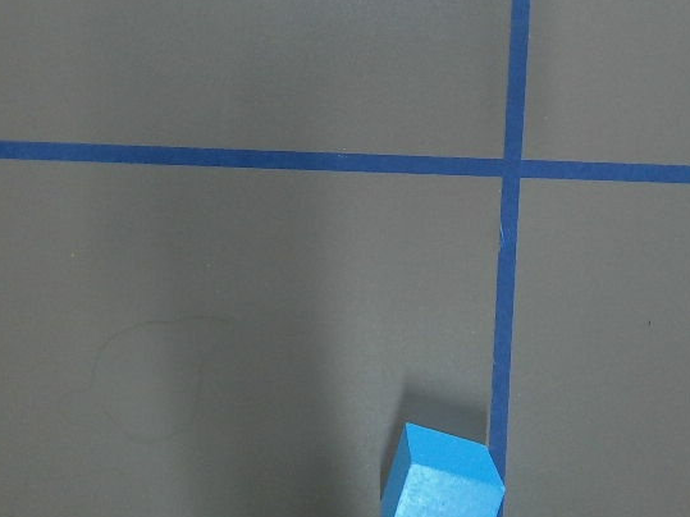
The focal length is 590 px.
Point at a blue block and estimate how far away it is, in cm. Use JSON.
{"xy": [444, 481], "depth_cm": 28.8}
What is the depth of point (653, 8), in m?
0.326
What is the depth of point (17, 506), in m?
0.339
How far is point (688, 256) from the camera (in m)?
0.333
